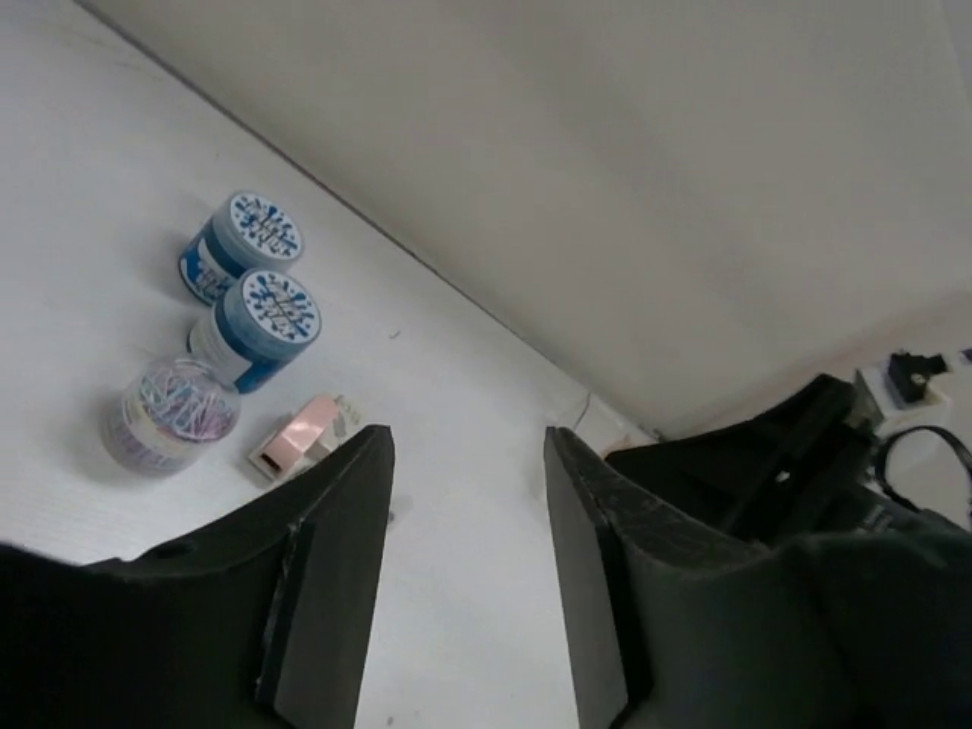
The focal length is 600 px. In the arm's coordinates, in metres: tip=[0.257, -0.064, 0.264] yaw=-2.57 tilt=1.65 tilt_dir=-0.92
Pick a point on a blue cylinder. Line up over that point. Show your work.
Blue cylinder: at (248, 234)
Where the gripper would land: (71, 687)
Error right in the image ~ -0.038 m, ignoring height (the point only appears right of the landing spot because of the viewpoint)
Error up in the image ~ 0.267 m
Image right, in the arm's axes = (cos(yaw), sin(yaw)) = (cos(-2.57), sin(-2.57)) = (-0.841, -0.541)
Image up, in the arm's axes = (-sin(yaw), cos(yaw)) = (0.541, -0.841)
Move = error right * image right + error up * image up = -0.038 * (-0.841, -0.541) + 0.267 * (0.541, -0.841) = (0.176, -0.204) m
Goal = tip + move = (0.257, -0.064) + (0.176, -0.204) = (0.433, -0.268) m
Distance to move = sqrt(0.176**2 + (-0.204)**2) = 0.269 m
Lined up before moving (within 0.02 m)? 0.269 >= 0.02, so no
